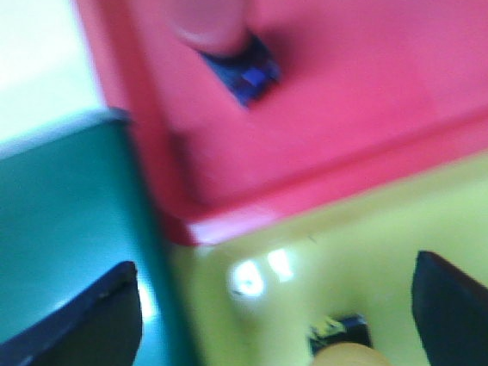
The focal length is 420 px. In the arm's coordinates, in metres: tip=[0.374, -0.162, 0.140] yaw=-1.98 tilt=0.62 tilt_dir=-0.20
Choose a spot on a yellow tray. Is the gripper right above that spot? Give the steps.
Yellow tray: pixel (481, 226)
Where the gripper would land: (311, 283)
Gap right in the image ≈ 0.090 m
Gap up in the image ≈ 0.027 m
Image right, in the arm's axes = (cos(yaw), sin(yaw)) = (cos(-1.98), sin(-1.98)) = (-0.398, -0.917)
Image up, in the arm's axes = (-sin(yaw), cos(yaw)) = (0.917, -0.398)
Move = gap right × image right + gap up × image up = 0.090 × (-0.398, -0.917) + 0.027 × (0.917, -0.398) = (-0.011, -0.093) m
Target = tip + move = (0.374, -0.162) + (-0.011, -0.093) = (0.363, -0.255) m
Length of the move = √((-0.011)² + (-0.093)²) = 0.094 m
Lined up (within 0.02 m)? 0.094 ≥ 0.02, so no
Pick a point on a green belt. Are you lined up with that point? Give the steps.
Green belt: pixel (329, 328)
Where the gripper would land: (311, 283)
Gap right in the image ≈ 0.007 m
Gap up in the image ≈ -0.022 m
Image right, in the arm's axes = (cos(yaw), sin(yaw)) = (cos(-1.98), sin(-1.98)) = (-0.398, -0.917)
Image up, in the arm's axes = (-sin(yaw), cos(yaw)) = (0.917, -0.398)
Move = gap right × image right + gap up × image up = 0.007 × (-0.398, -0.917) + (-0.022) × (0.917, -0.398) = (-0.023, 0.002) m
Target = tip + move = (0.374, -0.162) + (-0.023, 0.002) = (0.351, -0.160) m
Length of the move = √((-0.023)² + 0.002²) = 0.023 m
Lined up (within 0.02 m)? 0.023 ≥ 0.02, so no
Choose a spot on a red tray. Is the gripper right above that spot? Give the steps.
Red tray: pixel (387, 98)
Where the gripper would land: (311, 283)
Gap right in the image ≈ 0.048 m
Gap up in the image ≈ 0.099 m
Image right, in the arm's axes = (cos(yaw), sin(yaw)) = (cos(-1.98), sin(-1.98)) = (-0.398, -0.917)
Image up, in the arm's axes = (-sin(yaw), cos(yaw)) = (0.917, -0.398)
Move = gap right × image right + gap up × image up = 0.048 × (-0.398, -0.917) + 0.099 × (0.917, -0.398) = (0.072, -0.083) m
Target = tip + move = (0.374, -0.162) + (0.072, -0.083) = (0.446, -0.245) m
Length of the move = √(0.072² + (-0.083)²) = 0.110 m
Lined up (within 0.02 m)? 0.110 ≥ 0.02, so no
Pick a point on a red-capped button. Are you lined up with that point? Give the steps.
Red-capped button: pixel (210, 15)
Where the gripper would land: (311, 283)
Gap right in the image ≈ -0.029 m
Gap up in the image ≈ 0.108 m
Image right, in the arm's axes = (cos(yaw), sin(yaw)) = (cos(-1.98), sin(-1.98)) = (-0.398, -0.917)
Image up, in the arm's axes = (-sin(yaw), cos(yaw)) = (0.917, -0.398)
Move = gap right × image right + gap up × image up = -0.029 × (-0.398, -0.917) + 0.108 × (0.917, -0.398) = (0.111, -0.016) m
Target = tip + move = (0.374, -0.162) + (0.111, -0.016) = (0.485, -0.178) m
Length of the move = √(0.111² + (-0.016)²) = 0.112 m
Lined up (within 0.02 m)? 0.112 ≥ 0.02, so no
